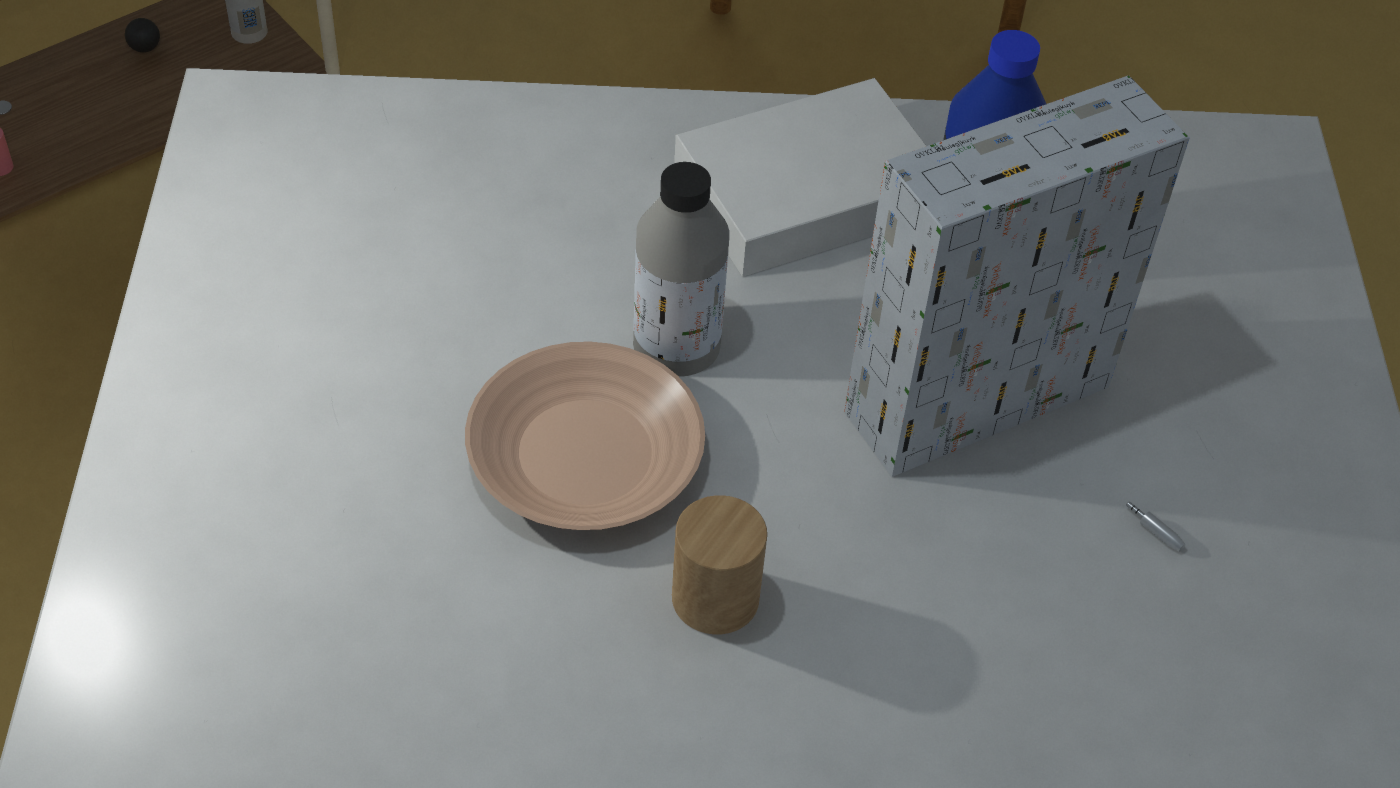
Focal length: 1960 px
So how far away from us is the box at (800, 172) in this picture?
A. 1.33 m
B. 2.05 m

A. 1.33 m

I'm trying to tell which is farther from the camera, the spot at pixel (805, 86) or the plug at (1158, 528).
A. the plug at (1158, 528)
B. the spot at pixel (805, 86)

B. the spot at pixel (805, 86)

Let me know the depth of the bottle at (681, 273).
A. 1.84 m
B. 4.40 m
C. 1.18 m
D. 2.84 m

C. 1.18 m

